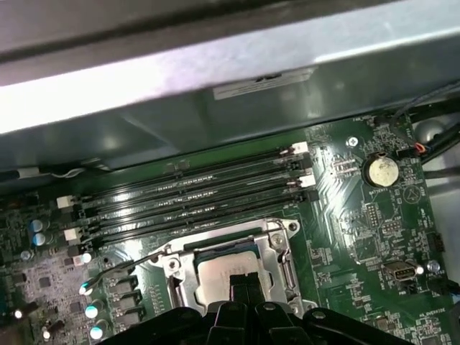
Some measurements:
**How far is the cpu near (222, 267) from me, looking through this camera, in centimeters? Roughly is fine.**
roughly 18 centimeters

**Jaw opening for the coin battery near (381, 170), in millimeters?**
roughly 23 millimeters

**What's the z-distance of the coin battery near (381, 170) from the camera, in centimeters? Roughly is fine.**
roughly 19 centimeters

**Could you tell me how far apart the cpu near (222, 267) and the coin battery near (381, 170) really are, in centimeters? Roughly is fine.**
roughly 12 centimeters

